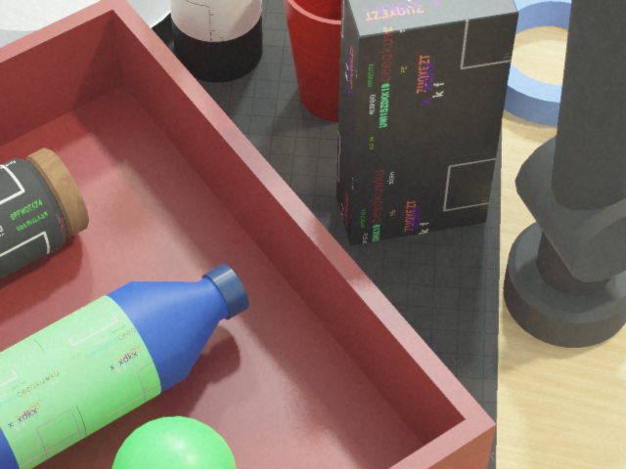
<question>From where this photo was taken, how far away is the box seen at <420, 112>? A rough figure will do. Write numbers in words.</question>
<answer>eight hundred sixty-nine millimetres</answer>
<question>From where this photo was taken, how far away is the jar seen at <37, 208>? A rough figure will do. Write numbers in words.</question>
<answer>nine hundred seven millimetres</answer>
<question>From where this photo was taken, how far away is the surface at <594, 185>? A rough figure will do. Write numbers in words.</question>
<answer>eight hundred eleven millimetres</answer>
